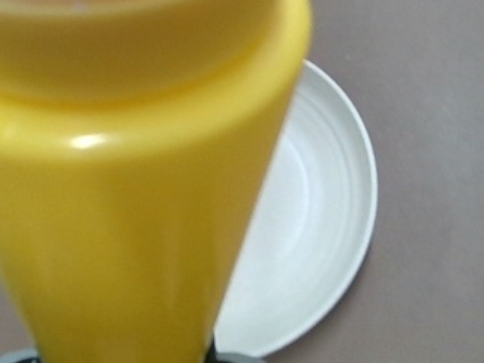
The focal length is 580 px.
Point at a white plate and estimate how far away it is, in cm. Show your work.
Pixel: (309, 233)
Endpoints: (269, 352), (353, 105)
Span in pixels = √((353 − 269)² + (352 − 105)²) = 261 px
Real span ≈ 14.2 cm
Depth = focal length × real span ÷ span in pixels = 580 × 14.2 ÷ 261 = 31.6 cm
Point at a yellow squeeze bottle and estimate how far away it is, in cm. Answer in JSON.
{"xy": [93, 45], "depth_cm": 5.1}
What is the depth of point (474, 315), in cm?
29.3
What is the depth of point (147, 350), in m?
0.087
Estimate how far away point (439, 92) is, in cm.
34.5
